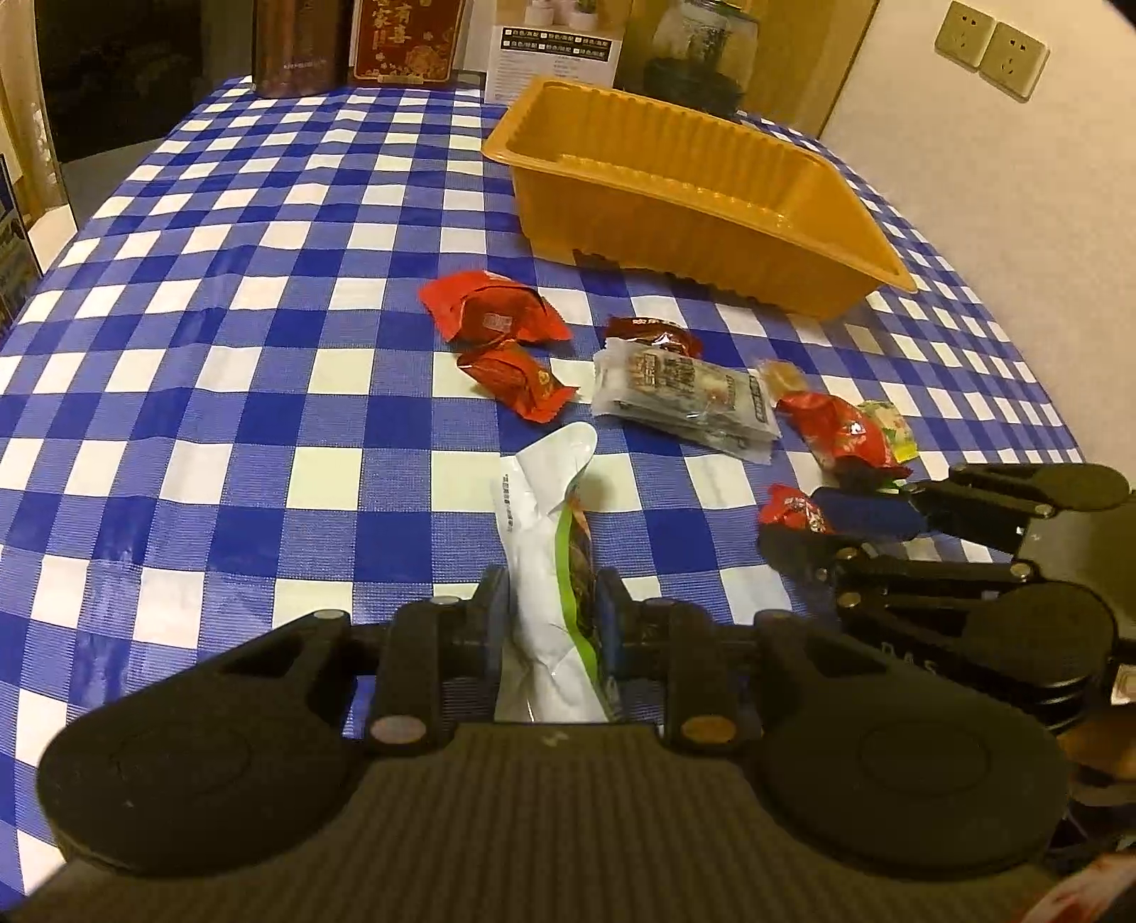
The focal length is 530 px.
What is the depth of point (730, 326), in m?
0.298
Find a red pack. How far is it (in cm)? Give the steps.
Location: (498, 366)
Edge pixels: (476, 348), (559, 411)
Span in the image = √((559 - 476)² + (411 - 348)²) = 104 px
Actual span ≈ 4.5 cm
Distance from the camera = focal length × actual span / span in the image = 530 × 4.5 / 104 = 22.9 cm
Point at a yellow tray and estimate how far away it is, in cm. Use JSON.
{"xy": [719, 209], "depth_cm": 25.6}
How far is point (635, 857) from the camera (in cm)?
4.0
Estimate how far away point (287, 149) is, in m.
0.346
